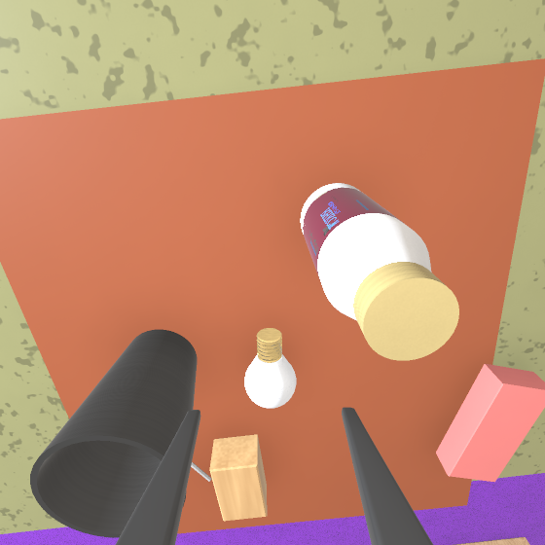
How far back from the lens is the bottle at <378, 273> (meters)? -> 0.116 m.
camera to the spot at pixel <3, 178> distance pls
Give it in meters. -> 0.207 m.
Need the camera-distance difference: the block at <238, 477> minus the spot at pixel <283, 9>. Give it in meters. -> 0.090 m.
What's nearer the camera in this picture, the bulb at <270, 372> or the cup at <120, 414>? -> The cup.
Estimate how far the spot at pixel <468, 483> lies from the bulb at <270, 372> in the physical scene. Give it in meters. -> 0.240 m.
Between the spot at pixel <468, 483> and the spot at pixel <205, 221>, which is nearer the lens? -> The spot at pixel <205, 221>.
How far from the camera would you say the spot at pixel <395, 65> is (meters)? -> 0.192 m.
